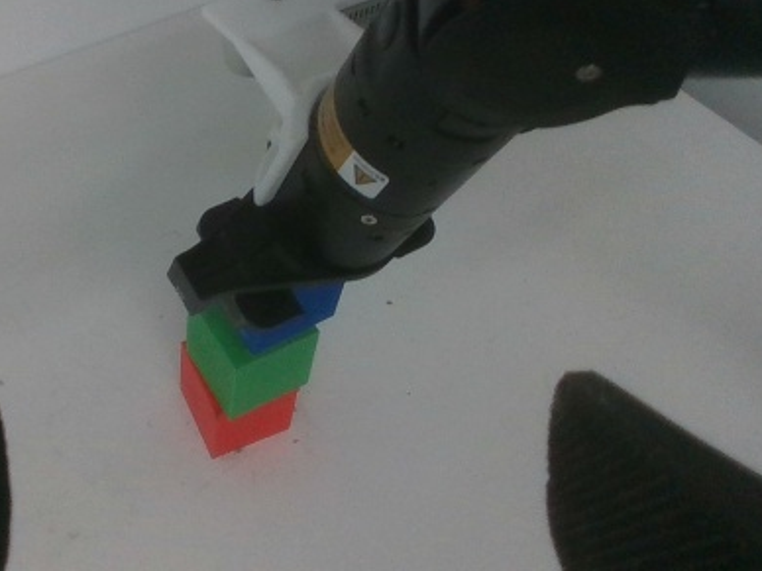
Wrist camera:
| the green cube along-axis distance ahead of gripper (cm) | 28.4 |
| the green cube lateral position vs fingertips (cm; use signs: + is left) | 0.6 |
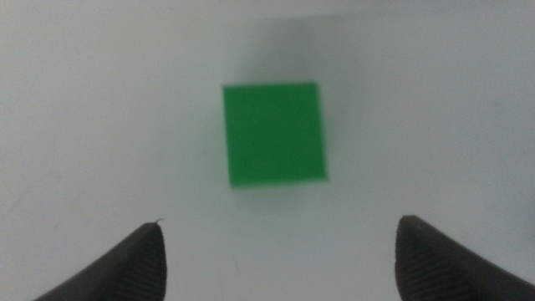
| the green cube along-axis distance ahead of gripper (cm) | 8.8 |
| the green cube lateral position vs fingertips (cm; positive means left) | 0.2 |
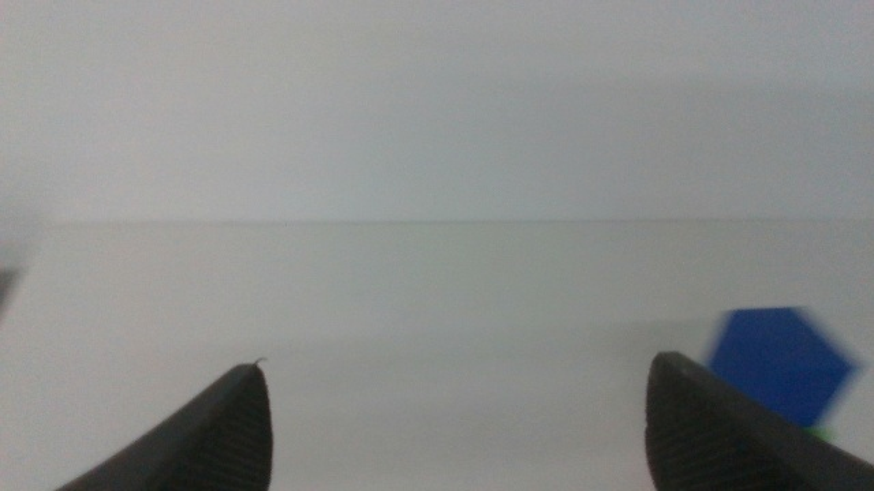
| the blue cube along-axis distance ahead of gripper (cm) | 19.0 |
| the blue cube lateral position vs fingertips (cm; positive means left) | -18.1 |
